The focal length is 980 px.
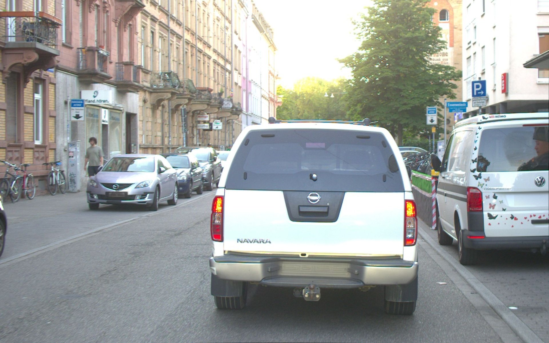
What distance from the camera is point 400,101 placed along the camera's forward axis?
2418 inches

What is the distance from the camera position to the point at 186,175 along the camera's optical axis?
28229 mm

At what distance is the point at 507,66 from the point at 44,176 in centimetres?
2192

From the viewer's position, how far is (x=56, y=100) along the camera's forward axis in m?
31.9

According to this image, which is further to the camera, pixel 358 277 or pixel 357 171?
pixel 357 171

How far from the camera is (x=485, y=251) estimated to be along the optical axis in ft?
40.3

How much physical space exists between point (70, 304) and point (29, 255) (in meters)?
4.61

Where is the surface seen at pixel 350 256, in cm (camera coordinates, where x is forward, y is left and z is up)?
(787, -62, -70)

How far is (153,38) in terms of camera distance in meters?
48.2

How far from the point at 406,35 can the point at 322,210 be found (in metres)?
54.8

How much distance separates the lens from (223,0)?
7441 cm

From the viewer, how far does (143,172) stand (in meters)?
25.1

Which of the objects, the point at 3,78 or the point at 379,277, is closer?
the point at 379,277

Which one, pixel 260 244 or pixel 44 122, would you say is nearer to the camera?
pixel 260 244

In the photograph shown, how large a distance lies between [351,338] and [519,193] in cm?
497

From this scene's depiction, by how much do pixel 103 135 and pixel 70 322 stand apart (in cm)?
2430

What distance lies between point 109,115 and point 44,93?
7.75 meters

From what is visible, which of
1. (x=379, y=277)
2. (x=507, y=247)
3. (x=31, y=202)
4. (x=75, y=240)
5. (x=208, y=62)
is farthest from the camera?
(x=208, y=62)

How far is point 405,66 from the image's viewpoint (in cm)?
6024

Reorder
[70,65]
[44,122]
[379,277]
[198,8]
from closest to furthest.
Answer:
[379,277]
[44,122]
[70,65]
[198,8]

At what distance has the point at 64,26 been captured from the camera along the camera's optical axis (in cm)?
2953

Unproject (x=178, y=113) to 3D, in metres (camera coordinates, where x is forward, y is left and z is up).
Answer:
(54.16, 5.22, 3.00)

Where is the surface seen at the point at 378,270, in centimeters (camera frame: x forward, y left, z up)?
(783, -85, -81)
